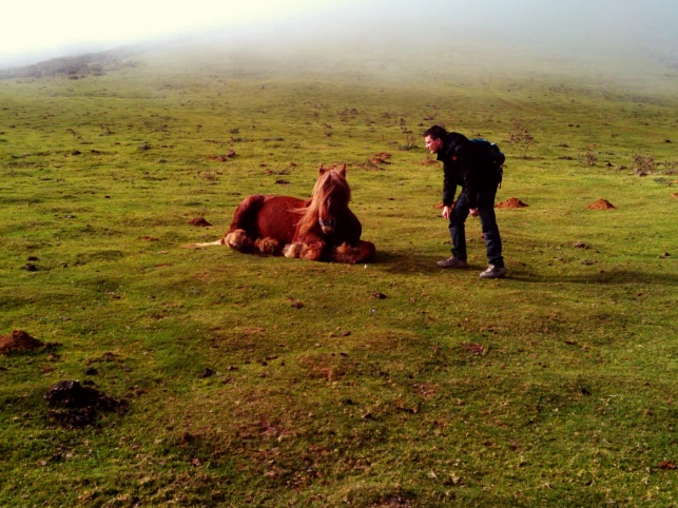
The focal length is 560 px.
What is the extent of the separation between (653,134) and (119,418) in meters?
58.3

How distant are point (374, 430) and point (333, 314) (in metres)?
3.11

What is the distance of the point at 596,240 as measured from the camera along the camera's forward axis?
13.7m

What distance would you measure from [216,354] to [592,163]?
94.3ft

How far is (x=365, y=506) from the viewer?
4.39 m

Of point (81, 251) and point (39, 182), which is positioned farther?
point (39, 182)

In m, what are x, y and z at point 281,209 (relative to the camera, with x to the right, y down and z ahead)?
(-1.20, -0.93, 11.68)

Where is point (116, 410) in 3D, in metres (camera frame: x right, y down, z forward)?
(-2.23, 1.57, 5.62)

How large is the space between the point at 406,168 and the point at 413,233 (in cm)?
1456

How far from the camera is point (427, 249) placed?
12583 millimetres

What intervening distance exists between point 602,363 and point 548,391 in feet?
4.36

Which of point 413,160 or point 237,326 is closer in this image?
point 237,326

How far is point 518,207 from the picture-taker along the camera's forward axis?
18.2 m

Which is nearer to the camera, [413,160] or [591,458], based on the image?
[591,458]

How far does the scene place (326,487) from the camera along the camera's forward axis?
4.68 meters

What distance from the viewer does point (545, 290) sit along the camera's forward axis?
9.67 m

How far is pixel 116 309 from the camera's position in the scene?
28.0ft

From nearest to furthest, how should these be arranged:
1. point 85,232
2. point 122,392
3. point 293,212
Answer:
point 122,392 < point 293,212 < point 85,232

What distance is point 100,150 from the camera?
30.9 m

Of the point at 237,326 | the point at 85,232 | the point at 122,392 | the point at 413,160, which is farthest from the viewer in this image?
the point at 413,160

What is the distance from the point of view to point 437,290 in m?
9.55

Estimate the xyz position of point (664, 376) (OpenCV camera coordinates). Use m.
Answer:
(3.89, 1.47, 6.70)

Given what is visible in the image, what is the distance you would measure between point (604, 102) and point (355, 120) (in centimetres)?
4470
